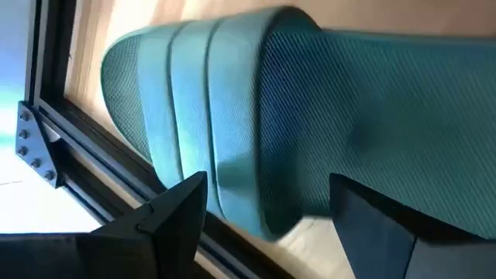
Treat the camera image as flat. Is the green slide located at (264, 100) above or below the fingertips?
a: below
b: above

b

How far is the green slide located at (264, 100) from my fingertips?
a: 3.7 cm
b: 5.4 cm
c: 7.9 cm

a

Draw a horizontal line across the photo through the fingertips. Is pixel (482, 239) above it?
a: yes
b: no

b

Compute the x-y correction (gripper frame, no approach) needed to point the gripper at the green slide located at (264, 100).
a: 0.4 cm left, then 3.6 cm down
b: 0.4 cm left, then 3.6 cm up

b

